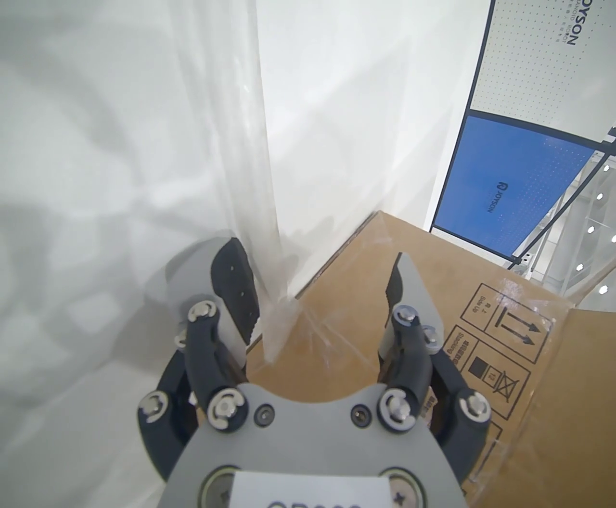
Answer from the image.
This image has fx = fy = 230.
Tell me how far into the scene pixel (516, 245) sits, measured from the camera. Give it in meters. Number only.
2.336
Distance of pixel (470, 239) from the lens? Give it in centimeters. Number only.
271.0
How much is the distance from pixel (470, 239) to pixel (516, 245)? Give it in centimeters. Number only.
46.5
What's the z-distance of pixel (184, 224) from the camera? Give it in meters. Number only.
0.092
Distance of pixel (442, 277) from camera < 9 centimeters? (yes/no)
No.
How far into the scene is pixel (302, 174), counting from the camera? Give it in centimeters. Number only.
12.9
